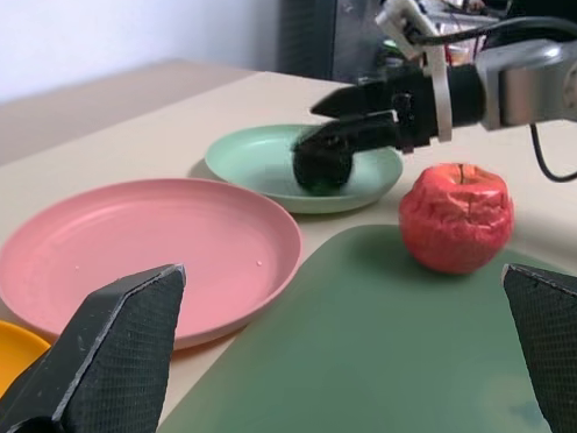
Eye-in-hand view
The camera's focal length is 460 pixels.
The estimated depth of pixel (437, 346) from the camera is twenty-six centimetres.
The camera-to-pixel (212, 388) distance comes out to twenty-three centimetres.
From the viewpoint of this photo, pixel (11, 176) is forty-five centimetres away.
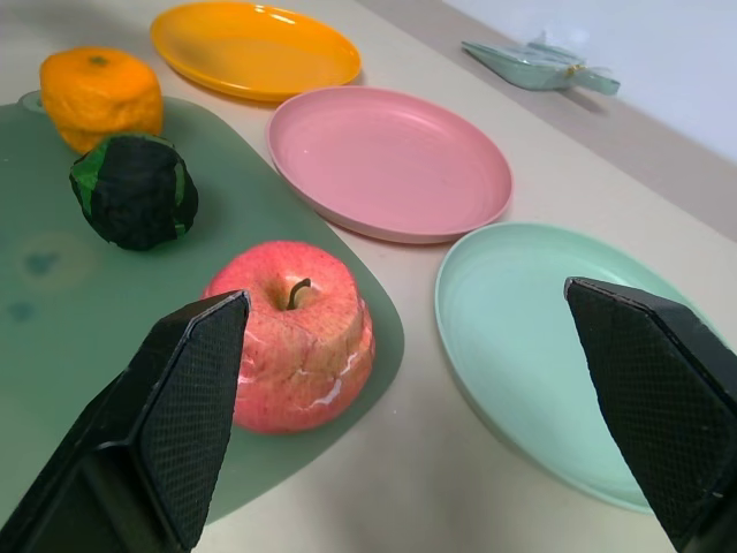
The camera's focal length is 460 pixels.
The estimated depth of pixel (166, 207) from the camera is twenty-two centimetres.
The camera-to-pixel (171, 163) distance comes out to twenty-two centimetres.
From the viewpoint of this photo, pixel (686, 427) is six centimetres away.
